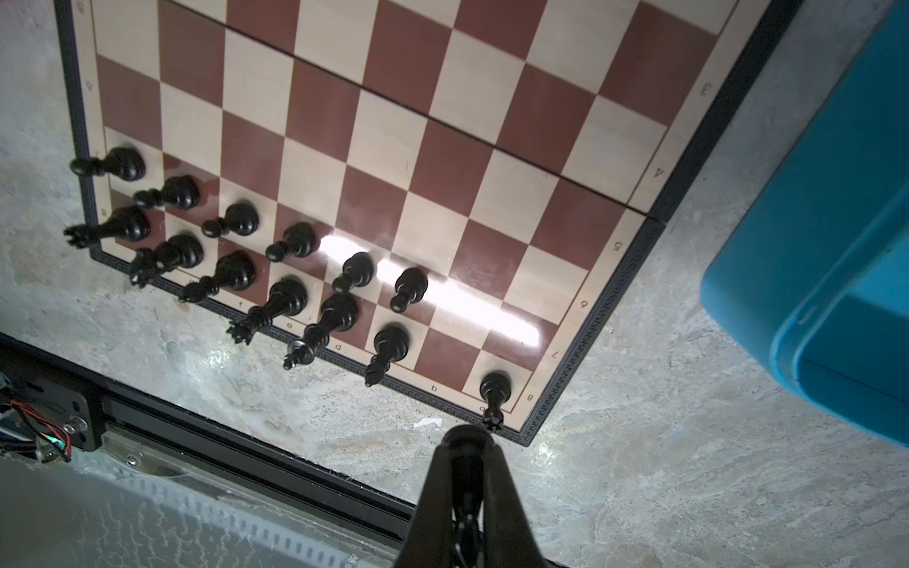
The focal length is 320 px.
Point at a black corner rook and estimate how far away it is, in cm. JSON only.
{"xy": [496, 389], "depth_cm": 17.6}
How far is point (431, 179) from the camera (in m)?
0.15
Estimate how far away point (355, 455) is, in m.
0.25
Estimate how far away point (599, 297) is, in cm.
15.7
